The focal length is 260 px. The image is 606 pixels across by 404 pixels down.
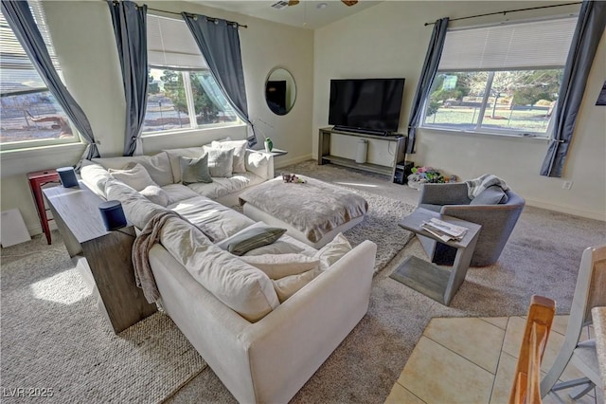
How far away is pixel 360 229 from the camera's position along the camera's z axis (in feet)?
9.80

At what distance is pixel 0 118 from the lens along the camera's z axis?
261cm

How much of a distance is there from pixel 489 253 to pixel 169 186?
3456 mm

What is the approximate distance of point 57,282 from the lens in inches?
87.3

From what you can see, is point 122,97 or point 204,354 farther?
point 122,97

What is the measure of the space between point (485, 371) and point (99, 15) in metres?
4.65

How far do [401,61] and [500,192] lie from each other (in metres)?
2.96

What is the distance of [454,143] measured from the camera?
13.4ft

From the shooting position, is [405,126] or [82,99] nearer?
[82,99]

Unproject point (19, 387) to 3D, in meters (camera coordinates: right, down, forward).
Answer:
(-1.57, 1.02, 1.46)

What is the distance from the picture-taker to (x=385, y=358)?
1.61 metres

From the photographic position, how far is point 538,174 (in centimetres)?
355

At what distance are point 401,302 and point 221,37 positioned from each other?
13.4 ft

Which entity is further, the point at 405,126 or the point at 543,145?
the point at 405,126

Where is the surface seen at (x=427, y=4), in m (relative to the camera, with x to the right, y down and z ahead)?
(1.79, -2.84, 3.80)

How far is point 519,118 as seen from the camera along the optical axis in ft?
11.7

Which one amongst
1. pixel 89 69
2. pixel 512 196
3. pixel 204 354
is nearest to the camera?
pixel 204 354

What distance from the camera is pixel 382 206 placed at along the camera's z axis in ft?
11.7

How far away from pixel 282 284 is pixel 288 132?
441cm

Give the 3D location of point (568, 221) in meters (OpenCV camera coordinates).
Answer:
(3.27, 0.24, 3.26)

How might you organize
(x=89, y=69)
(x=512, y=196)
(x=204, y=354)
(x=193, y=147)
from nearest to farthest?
(x=204, y=354) → (x=512, y=196) → (x=89, y=69) → (x=193, y=147)

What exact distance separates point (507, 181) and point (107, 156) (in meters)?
5.36

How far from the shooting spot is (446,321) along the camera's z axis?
6.11ft
